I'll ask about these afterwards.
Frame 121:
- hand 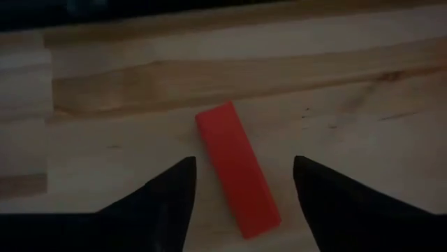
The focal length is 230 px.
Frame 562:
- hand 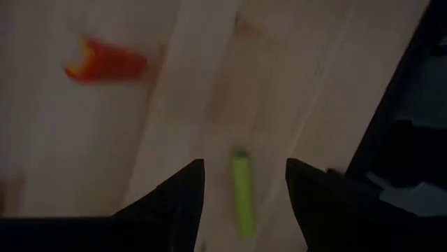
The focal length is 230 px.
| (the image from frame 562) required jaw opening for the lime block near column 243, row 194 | 19 millimeters |
